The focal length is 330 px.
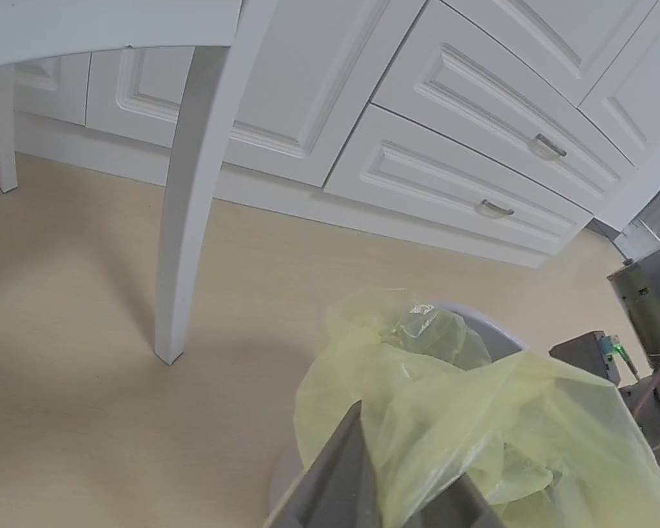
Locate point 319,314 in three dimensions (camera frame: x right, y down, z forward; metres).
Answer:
(-0.017, 0.078, 0.516)

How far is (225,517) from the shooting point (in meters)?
0.286

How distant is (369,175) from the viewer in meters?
0.581

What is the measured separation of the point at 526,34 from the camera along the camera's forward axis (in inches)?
15.53

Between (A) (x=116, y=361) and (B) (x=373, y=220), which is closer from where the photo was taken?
(A) (x=116, y=361)

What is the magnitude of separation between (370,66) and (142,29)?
405 millimetres

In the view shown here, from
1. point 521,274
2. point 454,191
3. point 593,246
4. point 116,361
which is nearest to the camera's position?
point 116,361

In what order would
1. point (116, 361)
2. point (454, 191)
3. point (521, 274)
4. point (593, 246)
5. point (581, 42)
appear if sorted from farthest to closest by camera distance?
point (593, 246)
point (521, 274)
point (454, 191)
point (581, 42)
point (116, 361)

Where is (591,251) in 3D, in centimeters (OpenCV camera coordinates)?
(138.3, -4.0, 144.8)

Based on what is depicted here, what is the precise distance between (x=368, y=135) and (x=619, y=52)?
1.743 ft

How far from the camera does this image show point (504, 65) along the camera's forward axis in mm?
435

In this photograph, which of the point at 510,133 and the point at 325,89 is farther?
the point at 510,133

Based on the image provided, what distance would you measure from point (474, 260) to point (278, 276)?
1.788 ft

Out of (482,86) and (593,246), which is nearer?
(482,86)

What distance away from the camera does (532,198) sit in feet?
2.265

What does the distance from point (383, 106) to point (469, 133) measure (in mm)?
176

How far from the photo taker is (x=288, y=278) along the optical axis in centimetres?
53.5

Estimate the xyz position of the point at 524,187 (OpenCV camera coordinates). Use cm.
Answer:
(43.5, -16.8, 65.9)

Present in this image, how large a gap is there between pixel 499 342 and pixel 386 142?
397mm

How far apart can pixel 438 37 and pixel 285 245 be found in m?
0.415

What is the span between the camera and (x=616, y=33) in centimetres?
38.1

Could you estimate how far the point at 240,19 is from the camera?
13.9cm

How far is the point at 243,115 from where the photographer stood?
1.536ft
